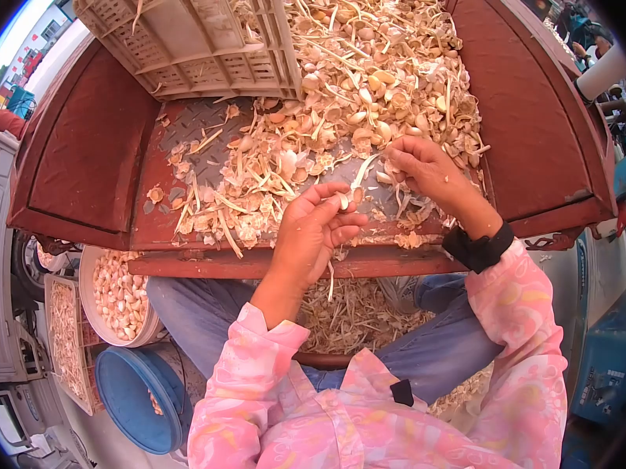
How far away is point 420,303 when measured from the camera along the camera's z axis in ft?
1.808

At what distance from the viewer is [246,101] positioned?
14.55 inches

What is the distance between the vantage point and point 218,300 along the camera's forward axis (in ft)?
1.321

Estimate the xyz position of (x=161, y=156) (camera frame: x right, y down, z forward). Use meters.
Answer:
(-0.270, -0.142, 0.354)

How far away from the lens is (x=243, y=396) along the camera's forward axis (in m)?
0.218

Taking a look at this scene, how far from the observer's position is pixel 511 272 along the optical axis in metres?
0.193

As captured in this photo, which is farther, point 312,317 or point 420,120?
point 312,317

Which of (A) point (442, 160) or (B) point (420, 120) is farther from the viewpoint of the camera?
(B) point (420, 120)

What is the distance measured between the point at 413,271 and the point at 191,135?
1.399ft

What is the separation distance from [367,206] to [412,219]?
6.6 centimetres

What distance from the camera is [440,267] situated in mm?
328

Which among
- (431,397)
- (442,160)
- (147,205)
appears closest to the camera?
(442,160)

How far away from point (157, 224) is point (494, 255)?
46.1 cm

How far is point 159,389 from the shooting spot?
0.344 m

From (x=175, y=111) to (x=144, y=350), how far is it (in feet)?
1.767

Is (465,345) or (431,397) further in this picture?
(431,397)

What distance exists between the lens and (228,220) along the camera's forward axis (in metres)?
0.319

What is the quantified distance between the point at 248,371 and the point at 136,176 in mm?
361

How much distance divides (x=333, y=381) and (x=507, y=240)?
1.070 feet

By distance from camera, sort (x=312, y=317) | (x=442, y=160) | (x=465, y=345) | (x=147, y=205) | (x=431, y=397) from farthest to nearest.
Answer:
(x=312, y=317) → (x=147, y=205) → (x=431, y=397) → (x=465, y=345) → (x=442, y=160)

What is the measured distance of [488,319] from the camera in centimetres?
22.7

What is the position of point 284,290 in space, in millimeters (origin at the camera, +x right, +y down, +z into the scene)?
(-28, 55, 232)

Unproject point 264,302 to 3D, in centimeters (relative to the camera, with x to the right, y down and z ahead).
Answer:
(-4.8, 6.8, 23.0)
